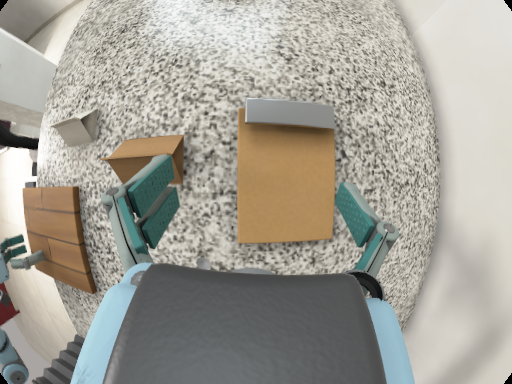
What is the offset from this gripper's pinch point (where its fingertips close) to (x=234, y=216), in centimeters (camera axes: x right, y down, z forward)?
(-2.6, 3.3, 8.8)

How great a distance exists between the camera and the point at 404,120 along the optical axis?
23.2 centimetres

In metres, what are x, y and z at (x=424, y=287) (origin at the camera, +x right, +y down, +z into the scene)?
(0.367, 0.208, 0.256)

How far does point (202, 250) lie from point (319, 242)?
0.492 ft

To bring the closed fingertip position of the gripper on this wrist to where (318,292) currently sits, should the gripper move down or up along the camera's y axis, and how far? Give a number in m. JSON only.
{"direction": "down", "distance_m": 0.016}

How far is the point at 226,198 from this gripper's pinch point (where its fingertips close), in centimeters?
9.4

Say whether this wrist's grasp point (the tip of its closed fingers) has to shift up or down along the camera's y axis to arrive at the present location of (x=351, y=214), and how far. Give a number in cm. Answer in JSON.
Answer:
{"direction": "down", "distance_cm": 1.8}

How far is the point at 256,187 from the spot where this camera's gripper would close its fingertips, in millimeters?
80

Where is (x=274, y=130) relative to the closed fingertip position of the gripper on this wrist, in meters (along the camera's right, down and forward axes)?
(0.021, -0.067, 0.077)

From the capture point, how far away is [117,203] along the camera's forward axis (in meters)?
0.072

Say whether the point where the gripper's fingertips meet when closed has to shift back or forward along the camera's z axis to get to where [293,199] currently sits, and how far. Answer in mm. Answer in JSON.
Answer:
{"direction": "forward", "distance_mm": 84}

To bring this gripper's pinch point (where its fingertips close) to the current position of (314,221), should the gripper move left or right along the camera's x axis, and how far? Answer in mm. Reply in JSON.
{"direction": "right", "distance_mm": 71}

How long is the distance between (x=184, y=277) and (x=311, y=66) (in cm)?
28.2

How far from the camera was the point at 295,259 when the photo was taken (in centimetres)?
23.1

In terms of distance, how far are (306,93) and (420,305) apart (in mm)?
488

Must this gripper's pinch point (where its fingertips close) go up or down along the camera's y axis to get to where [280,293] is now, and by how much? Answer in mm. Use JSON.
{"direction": "down", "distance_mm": 16}

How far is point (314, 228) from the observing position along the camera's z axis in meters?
0.221

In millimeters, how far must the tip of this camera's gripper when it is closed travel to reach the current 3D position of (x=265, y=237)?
103

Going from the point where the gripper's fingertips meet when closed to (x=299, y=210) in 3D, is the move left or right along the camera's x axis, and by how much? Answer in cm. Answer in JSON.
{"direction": "right", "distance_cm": 5.1}

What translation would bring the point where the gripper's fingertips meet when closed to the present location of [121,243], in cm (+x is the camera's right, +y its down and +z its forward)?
(-5.1, 2.3, -7.7)
